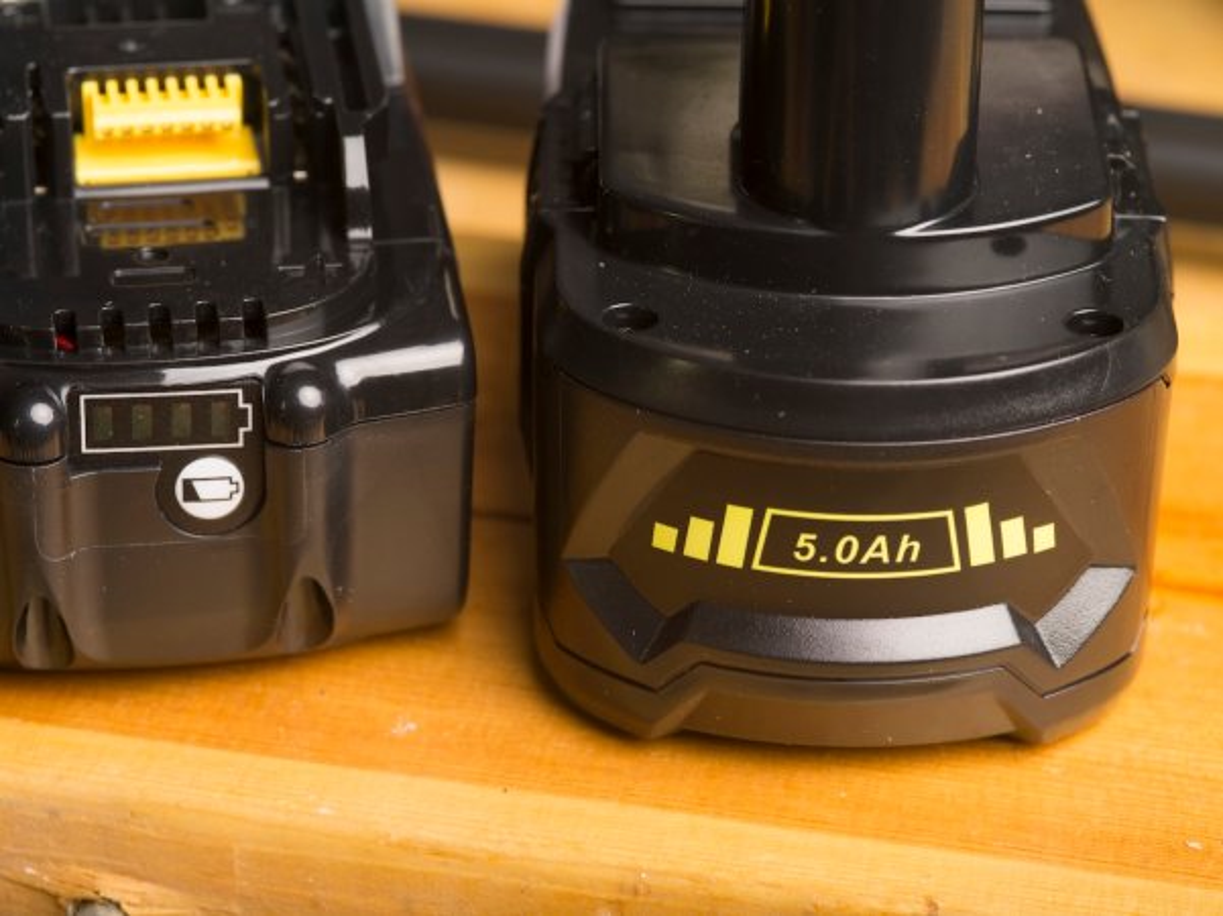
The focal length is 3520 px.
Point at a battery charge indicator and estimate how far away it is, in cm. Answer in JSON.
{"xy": [165, 420], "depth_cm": 43.5}
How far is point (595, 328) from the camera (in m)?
0.432
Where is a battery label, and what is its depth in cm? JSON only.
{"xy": [855, 540], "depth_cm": 43.2}
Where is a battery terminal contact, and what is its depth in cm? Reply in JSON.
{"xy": [163, 131], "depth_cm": 46.9}
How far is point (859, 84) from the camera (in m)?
0.427
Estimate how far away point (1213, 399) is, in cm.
52.0
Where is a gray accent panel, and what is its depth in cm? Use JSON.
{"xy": [849, 634], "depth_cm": 43.9}
